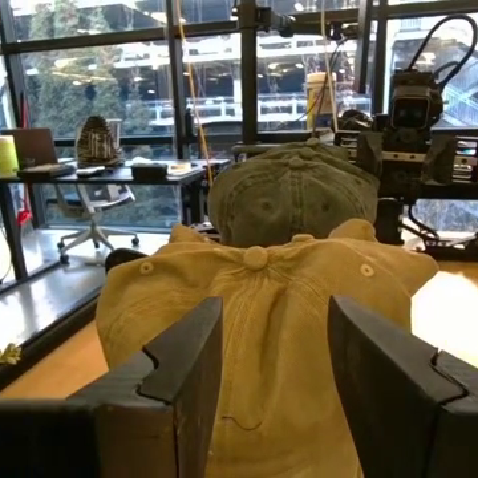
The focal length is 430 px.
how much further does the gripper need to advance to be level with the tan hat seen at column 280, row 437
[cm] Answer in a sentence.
For the fingertips to be even with the tan hat seen at column 280, row 437, the arm must advance 9.0 centimeters.
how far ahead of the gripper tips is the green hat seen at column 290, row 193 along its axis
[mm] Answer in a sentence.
The forward offset of the green hat seen at column 290, row 193 from the gripper's fingertips along the gripper's axis is 342 millimeters.
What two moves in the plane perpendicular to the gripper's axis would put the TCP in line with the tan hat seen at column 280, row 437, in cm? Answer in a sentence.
In the gripper frame, pointing the fingers straight at the tan hat seen at column 280, row 437 calls for a shift of 1.3 centimeters to the right and 12.7 centimeters down.
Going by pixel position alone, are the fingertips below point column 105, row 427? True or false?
False.
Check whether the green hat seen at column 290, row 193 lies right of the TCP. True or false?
true
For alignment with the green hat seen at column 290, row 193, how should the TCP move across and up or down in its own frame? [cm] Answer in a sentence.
To center the green hat seen at column 290, row 193 on the tool axis, the gripper moves 4.1 centimeters to the right and 4.8 centimeters down.
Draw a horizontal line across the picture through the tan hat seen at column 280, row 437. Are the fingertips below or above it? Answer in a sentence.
The fingertips appear above the tan hat seen at column 280, row 437 in the picture.
